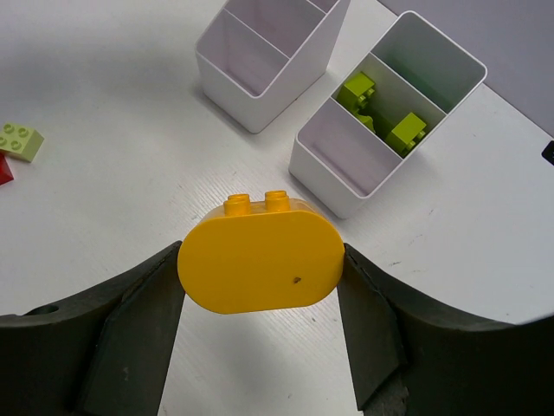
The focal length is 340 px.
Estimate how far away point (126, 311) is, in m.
0.086
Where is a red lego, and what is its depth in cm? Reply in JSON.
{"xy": [6, 177], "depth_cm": 35.4}
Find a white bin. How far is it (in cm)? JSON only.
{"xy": [424, 75], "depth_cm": 34.2}
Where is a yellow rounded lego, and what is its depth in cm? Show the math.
Position in the image: (268, 255)
Edges: (177, 260), (342, 243)
Size in the image = √((342 − 177)² + (260 − 243)²) = 166 px
True size ≈ 6.2 cm
Depth = focal length × true size / size in the image = 340 × 6.2 / 166 = 12.7 cm
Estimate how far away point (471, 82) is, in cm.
31.1
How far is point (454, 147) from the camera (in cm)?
42.7
